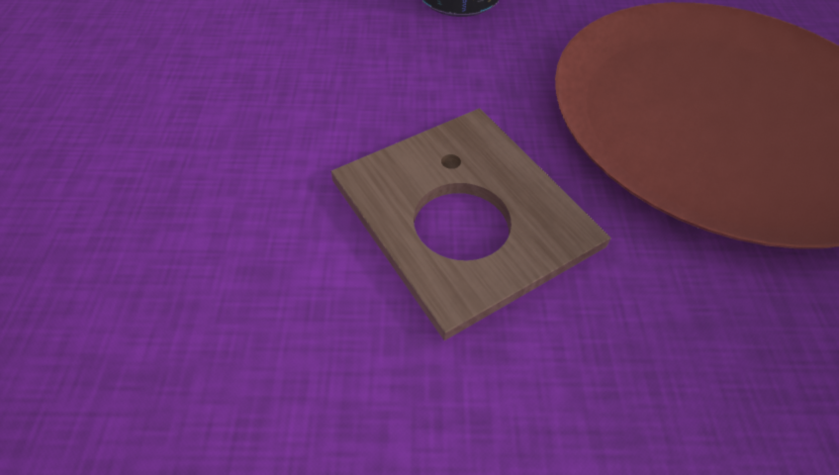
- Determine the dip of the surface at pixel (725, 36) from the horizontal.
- 22 deg
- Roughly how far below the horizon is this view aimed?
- 54 deg
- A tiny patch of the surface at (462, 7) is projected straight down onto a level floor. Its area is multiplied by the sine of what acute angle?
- 0 deg
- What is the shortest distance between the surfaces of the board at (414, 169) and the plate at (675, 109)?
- 24 millimeters
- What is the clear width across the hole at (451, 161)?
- 12 millimeters
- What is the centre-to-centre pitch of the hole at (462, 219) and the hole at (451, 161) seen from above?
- 42 millimeters
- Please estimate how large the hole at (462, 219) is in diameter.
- 52 millimeters
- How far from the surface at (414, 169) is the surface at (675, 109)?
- 179 millimeters
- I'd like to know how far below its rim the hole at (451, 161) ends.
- 6 millimeters
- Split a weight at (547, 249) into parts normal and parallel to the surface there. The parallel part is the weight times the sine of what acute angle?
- 0 deg
